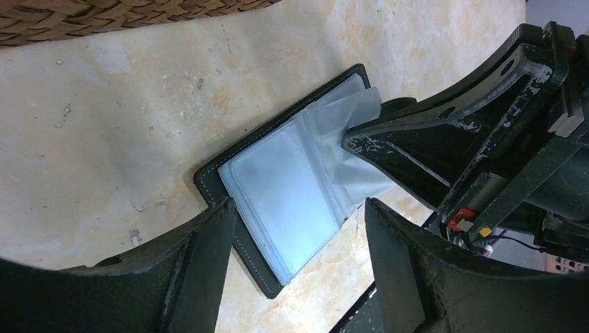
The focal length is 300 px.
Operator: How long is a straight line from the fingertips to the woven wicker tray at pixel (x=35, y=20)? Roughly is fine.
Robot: 5 in
